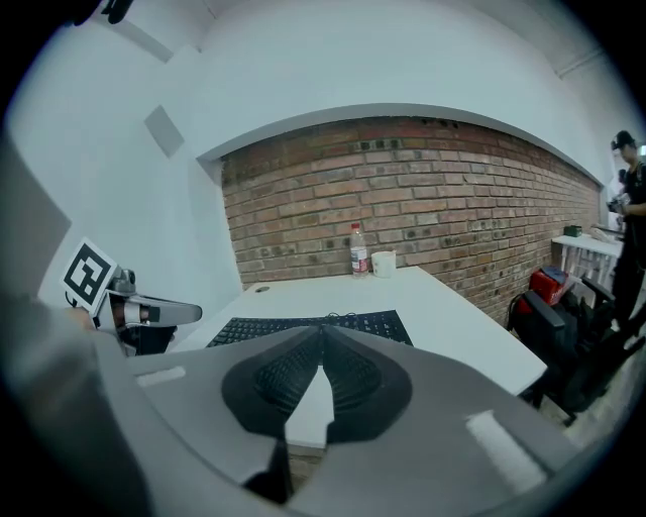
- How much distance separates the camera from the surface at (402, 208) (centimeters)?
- It's about 60.5 centimeters away.
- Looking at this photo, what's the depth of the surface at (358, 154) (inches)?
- About 22.8 inches from the camera.
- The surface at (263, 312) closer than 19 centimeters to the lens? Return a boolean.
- False
